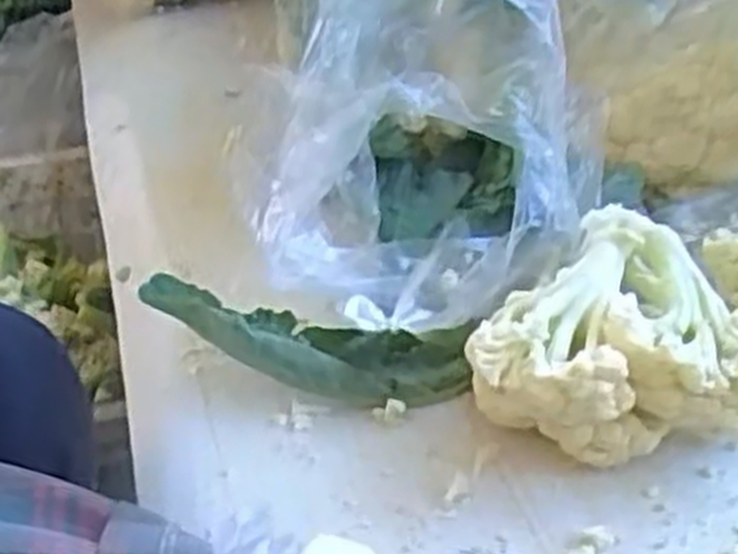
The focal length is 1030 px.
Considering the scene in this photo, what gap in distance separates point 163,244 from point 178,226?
24 mm

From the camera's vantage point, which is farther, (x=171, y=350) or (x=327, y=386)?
(x=171, y=350)

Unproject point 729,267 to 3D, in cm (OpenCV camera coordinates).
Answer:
(18.2, -0.5, 52.0)

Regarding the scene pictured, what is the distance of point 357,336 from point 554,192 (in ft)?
0.402

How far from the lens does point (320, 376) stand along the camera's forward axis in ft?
1.703

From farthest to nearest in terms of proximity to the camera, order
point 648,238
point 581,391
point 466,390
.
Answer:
point 466,390 > point 648,238 > point 581,391

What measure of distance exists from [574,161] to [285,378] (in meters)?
0.192

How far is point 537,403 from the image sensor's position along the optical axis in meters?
0.449

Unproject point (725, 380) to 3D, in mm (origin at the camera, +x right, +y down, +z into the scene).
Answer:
(152, 44, 438)

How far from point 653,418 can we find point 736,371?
0.149ft

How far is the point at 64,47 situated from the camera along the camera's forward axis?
1.166m

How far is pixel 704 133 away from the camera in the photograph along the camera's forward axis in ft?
1.976

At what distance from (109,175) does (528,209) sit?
392 mm

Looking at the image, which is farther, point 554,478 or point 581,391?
point 554,478

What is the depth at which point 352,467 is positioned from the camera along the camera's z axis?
0.495 m

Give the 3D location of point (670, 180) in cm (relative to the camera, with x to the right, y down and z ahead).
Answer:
(18.1, -5.8, 61.9)

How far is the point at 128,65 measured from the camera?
0.867m

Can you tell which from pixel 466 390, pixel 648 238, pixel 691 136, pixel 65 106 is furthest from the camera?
pixel 65 106

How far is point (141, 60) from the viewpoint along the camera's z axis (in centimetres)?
87.7

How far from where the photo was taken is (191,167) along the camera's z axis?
2.507 feet

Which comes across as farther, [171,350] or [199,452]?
[171,350]

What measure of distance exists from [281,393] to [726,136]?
298 mm

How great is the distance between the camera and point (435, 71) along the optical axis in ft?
1.668
